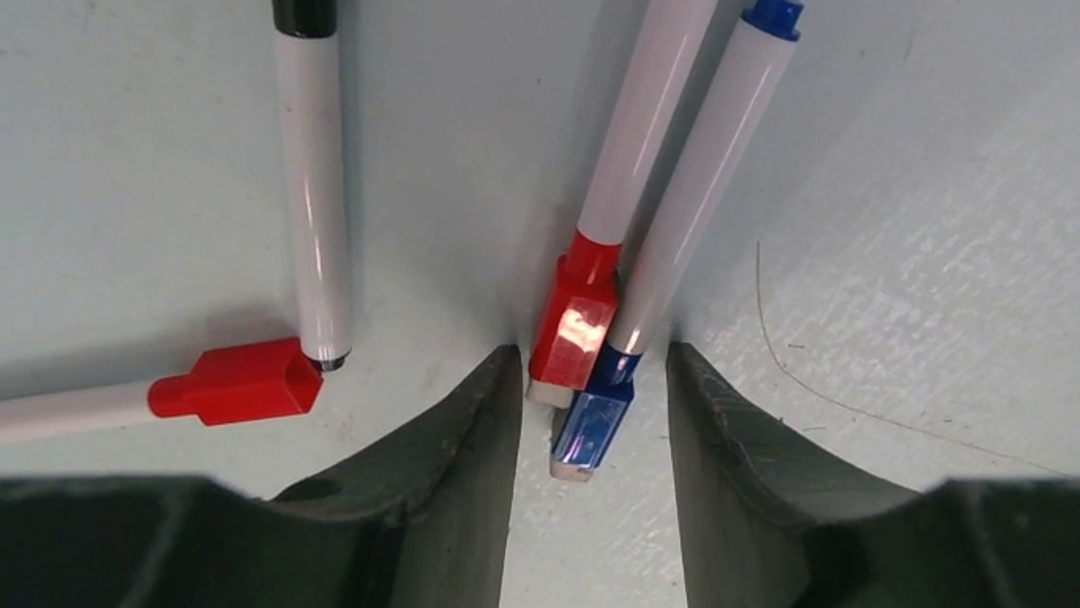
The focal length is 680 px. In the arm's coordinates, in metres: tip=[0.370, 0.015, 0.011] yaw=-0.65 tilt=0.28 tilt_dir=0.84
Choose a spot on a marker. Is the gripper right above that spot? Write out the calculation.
Marker: pixel (765, 37)
Spot straight below the gripper: (596, 353)
Offset right in the picture ~ 0.026 m
Offset up in the picture ~ 0.071 m
Picture right, in the arm's axes = (cos(yaw), sin(yaw)) = (cos(-0.65), sin(-0.65)) = (0.796, -0.605)
Picture up, in the arm's axes = (-sin(yaw), cos(yaw)) = (0.605, 0.796)
Move = offset right * picture right + offset up * picture up = 0.026 * (0.796, -0.605) + 0.071 * (0.605, 0.796) = (0.064, 0.041) m
New position = tip + move = (0.370, 0.015) + (0.064, 0.041) = (0.434, 0.056) m
Length of the move = sqrt(0.064**2 + 0.041**2) = 0.076 m
Lined up (within 0.02 m)? 0.076 >= 0.02, so no
